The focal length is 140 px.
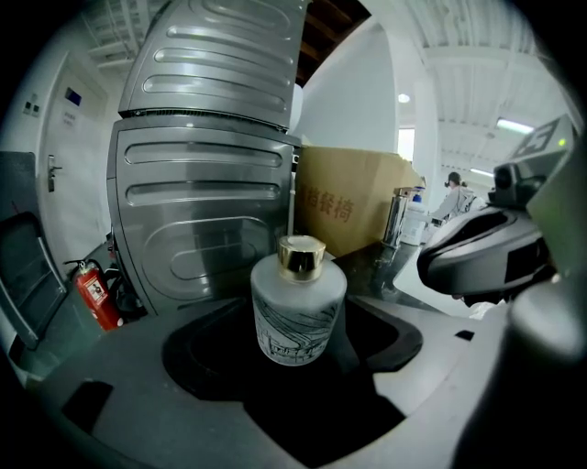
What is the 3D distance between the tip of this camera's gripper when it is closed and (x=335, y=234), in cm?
47.0

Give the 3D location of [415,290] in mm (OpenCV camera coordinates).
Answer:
(205, 100, 182)

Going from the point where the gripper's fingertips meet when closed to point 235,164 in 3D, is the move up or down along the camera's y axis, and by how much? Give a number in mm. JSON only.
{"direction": "up", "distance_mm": 230}

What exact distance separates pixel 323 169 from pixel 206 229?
48.9 cm

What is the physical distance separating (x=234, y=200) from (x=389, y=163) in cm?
47.9

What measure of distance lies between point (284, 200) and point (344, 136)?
1.002 metres

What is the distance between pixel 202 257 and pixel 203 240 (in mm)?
52

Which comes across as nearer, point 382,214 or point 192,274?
point 192,274

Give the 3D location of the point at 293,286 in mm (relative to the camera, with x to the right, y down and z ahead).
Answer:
(-2, 28, 69)

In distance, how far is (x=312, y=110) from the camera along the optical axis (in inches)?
46.58

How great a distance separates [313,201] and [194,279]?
546 mm

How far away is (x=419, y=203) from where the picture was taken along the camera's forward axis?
362 millimetres

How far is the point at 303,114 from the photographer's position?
1.294 meters

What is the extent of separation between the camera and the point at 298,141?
40.3cm

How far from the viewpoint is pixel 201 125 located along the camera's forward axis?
23.5 cm

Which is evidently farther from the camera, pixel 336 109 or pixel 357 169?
pixel 336 109

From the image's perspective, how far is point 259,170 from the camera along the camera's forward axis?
1.189 feet

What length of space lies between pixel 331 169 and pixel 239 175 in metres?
0.359

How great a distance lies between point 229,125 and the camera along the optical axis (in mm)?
273

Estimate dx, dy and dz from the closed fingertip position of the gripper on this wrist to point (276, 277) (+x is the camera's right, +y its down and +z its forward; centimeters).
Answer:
(-1.9, -2.9, -3.6)

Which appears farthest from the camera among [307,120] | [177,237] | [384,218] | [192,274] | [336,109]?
[307,120]

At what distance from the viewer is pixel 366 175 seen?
0.420m

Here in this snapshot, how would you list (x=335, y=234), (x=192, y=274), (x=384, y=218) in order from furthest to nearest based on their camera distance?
(x=335, y=234) > (x=384, y=218) > (x=192, y=274)

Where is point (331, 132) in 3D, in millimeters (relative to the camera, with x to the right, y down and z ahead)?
(323, -919, 1080)

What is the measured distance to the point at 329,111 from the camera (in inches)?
40.89

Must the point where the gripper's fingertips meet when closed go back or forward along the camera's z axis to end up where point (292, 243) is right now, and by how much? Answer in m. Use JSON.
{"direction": "back", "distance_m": 0.035}

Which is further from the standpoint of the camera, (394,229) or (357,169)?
(357,169)
